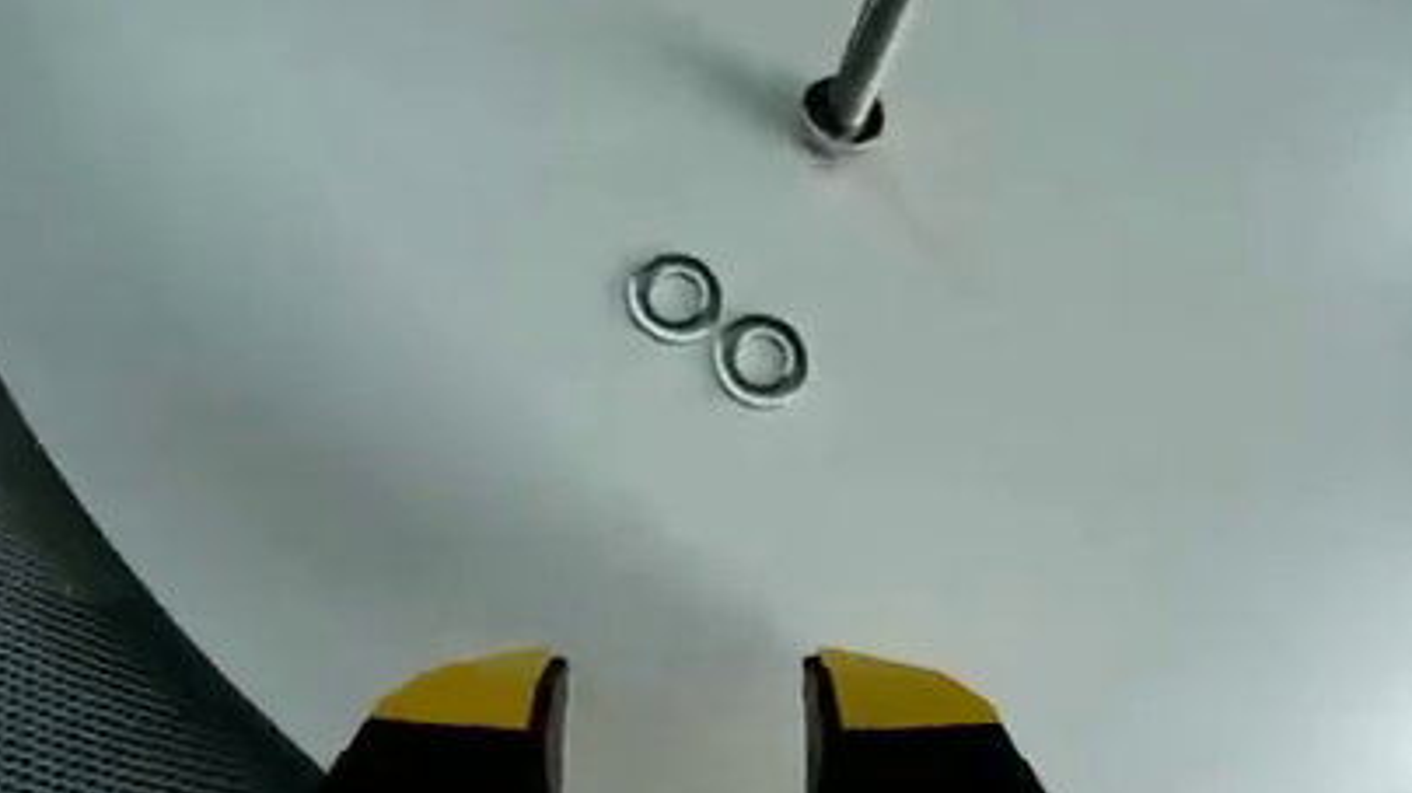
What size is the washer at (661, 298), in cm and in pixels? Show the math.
Real span ~ 2.0 cm
Opposite edges: (627, 298), (721, 298)
Apparent span = 721 - 627 = 94 px
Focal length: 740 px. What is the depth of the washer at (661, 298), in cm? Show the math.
Distance from the camera = focal length * real span / apparent span = 740 * 2.0 / 94 = 15.7 cm
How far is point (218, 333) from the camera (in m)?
0.15
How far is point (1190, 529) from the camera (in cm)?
14.5
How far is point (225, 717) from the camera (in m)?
0.13
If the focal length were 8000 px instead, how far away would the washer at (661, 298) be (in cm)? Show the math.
Distance from the camera = focal length * real span / apparent span = 8000 * 2.0 / 94 = 170.2 cm
